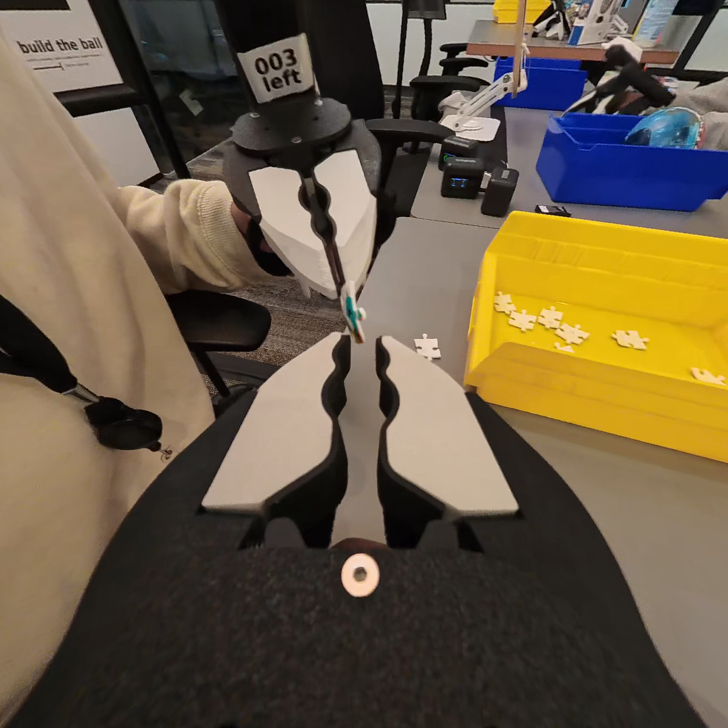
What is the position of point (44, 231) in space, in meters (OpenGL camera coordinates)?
(-0.200, 0.082, -0.191)

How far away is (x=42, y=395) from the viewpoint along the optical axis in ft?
0.58

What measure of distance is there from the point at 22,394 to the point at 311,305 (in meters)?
1.28

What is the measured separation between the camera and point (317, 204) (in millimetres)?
191

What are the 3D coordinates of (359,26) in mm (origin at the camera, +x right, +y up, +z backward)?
(-14, 1018, -922)

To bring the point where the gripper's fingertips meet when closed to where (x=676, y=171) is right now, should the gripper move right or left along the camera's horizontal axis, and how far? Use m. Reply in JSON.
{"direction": "right", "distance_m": 0.548}

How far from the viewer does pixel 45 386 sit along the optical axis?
177 mm

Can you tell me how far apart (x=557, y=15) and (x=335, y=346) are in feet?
6.52

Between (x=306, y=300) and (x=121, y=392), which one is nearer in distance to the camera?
(x=121, y=392)

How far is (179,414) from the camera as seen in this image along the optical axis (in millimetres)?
285

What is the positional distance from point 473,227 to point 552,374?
388mm

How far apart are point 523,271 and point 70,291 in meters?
0.44

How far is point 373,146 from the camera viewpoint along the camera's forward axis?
17.5cm

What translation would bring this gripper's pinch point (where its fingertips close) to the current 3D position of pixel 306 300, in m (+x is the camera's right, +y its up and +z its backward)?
(-0.271, 0.287, -1.289)

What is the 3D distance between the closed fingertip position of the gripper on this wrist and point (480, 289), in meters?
0.26

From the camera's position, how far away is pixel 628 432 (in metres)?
0.28

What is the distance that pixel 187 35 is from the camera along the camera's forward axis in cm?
280.8

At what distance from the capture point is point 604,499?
255 millimetres

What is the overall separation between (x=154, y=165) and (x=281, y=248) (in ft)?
9.48

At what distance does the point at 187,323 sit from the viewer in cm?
34.0

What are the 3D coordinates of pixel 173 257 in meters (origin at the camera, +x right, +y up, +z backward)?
(-0.188, 0.105, -0.302)

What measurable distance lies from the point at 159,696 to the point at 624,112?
1105mm

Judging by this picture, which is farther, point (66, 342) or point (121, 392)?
point (121, 392)

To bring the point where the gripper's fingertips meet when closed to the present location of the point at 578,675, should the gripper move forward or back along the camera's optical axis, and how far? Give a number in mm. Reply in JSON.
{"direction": "back", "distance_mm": 103}

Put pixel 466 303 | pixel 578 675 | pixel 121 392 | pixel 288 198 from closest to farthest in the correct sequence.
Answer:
pixel 578 675, pixel 288 198, pixel 121 392, pixel 466 303

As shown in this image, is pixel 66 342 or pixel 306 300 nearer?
pixel 66 342

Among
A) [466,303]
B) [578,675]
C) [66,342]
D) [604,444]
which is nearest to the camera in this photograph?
[578,675]
